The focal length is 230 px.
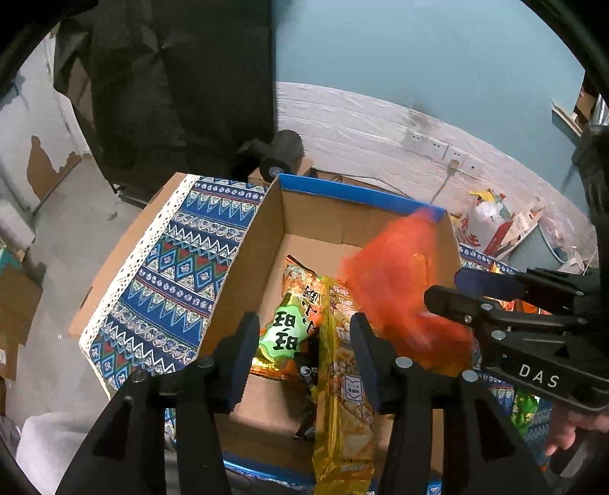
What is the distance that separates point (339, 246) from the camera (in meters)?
0.352

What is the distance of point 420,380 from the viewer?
0.065m

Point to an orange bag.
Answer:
(396,282)

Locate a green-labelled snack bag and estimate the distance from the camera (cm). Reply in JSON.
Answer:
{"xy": [286, 328], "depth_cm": 22.0}

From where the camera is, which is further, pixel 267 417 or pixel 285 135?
pixel 285 135

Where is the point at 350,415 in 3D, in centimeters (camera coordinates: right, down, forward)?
(3.1, 10.4, 12.5)

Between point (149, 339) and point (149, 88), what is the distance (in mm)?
488

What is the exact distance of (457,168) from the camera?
70.9 centimetres

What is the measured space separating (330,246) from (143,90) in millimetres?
517

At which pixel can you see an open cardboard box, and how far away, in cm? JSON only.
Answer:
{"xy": [244, 267], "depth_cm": 22.7}

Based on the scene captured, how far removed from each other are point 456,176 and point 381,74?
0.478 metres

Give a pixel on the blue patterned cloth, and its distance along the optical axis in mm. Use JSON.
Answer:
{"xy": [171, 267], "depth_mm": 324}

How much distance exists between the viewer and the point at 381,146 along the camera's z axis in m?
0.779

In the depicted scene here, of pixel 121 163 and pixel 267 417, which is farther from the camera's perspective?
pixel 121 163

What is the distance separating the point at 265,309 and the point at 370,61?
30.72 inches

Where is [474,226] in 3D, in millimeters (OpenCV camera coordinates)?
(617, -110, 670)

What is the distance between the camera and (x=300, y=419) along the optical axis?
0.214m

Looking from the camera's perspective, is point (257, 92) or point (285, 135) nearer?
point (257, 92)

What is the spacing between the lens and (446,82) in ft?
1.577

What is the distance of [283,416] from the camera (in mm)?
214

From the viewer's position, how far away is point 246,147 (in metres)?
0.718

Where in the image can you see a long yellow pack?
(343,381)
